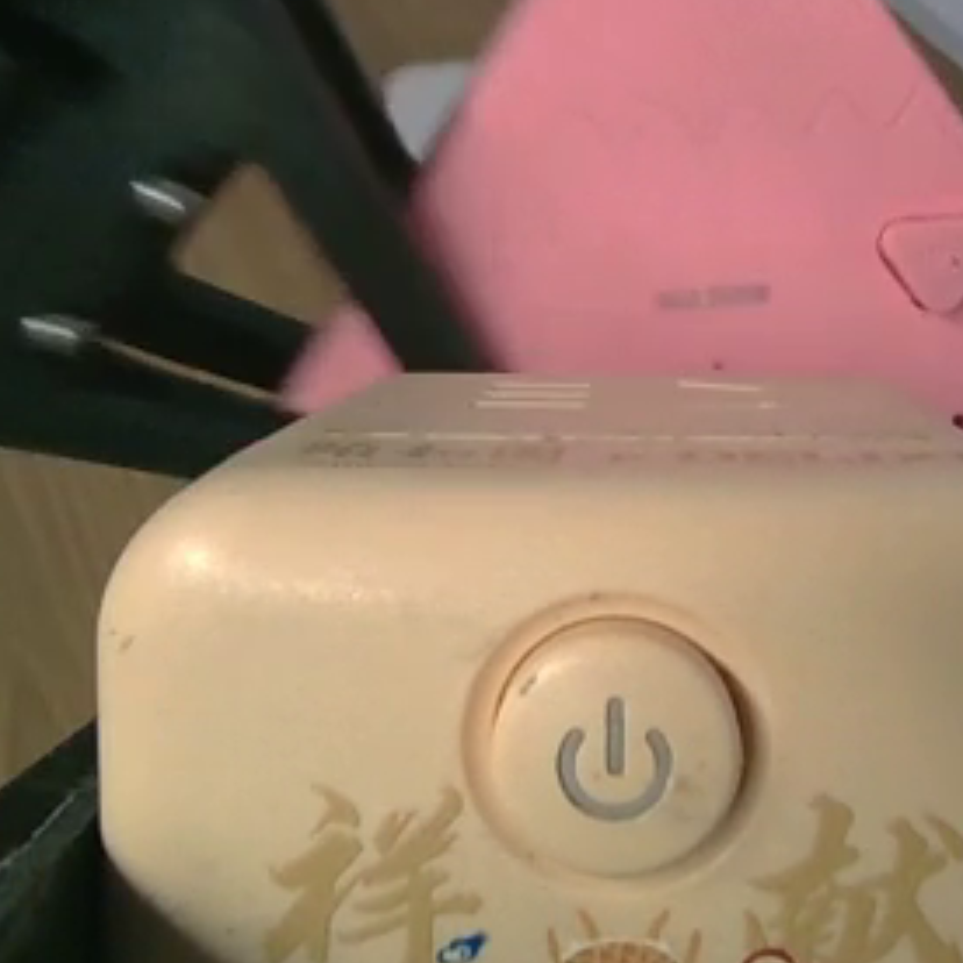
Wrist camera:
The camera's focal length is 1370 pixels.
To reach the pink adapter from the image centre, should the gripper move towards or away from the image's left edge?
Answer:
Away from
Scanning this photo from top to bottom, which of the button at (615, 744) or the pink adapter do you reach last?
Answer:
The button
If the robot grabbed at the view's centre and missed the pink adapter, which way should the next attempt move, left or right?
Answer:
Right
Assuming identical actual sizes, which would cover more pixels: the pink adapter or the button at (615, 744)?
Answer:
The button
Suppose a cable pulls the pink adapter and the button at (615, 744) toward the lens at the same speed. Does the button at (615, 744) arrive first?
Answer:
Yes
